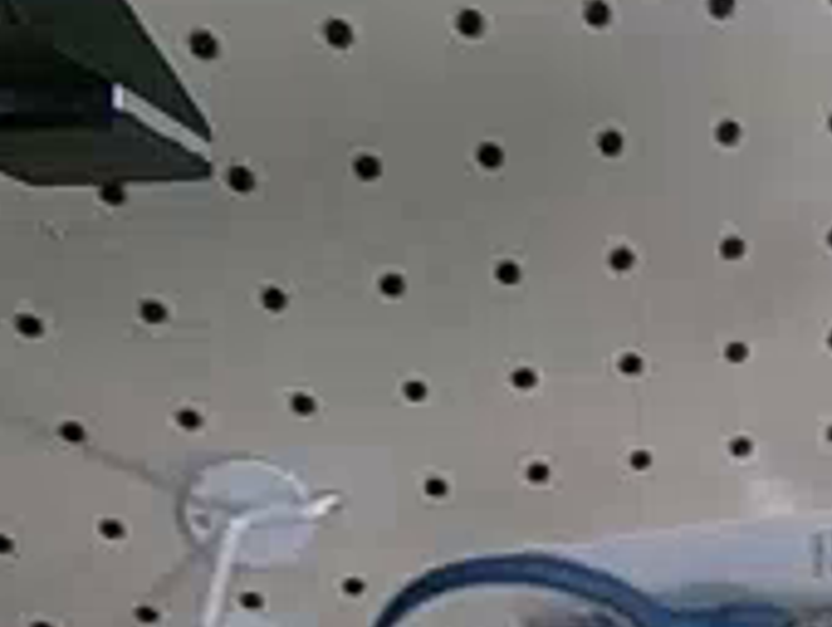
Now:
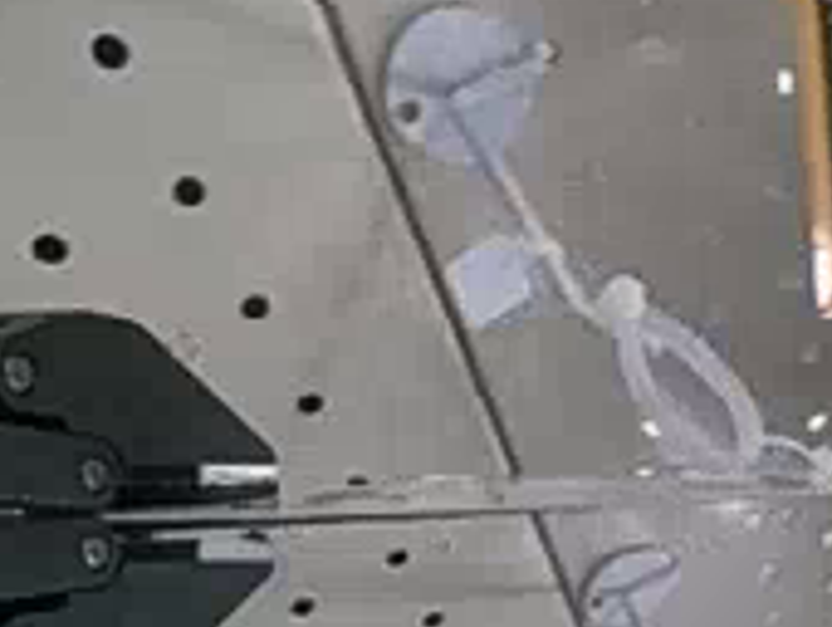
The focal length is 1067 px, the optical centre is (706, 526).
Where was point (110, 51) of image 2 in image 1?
out of view
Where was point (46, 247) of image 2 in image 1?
out of view
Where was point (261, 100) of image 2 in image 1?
out of view
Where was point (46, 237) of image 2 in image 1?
out of view
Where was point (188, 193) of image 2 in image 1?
out of view
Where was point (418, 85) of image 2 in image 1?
out of view
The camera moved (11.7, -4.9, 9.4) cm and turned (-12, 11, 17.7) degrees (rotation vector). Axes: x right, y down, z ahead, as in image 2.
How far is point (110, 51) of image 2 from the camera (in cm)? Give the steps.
Match in image 1: out of view, so can't triangulate
Estimated depth ≈ 19.8 cm
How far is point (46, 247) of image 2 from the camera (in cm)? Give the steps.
Match in image 1: out of view, so can't triangulate
Estimated depth ≈ 21.2 cm
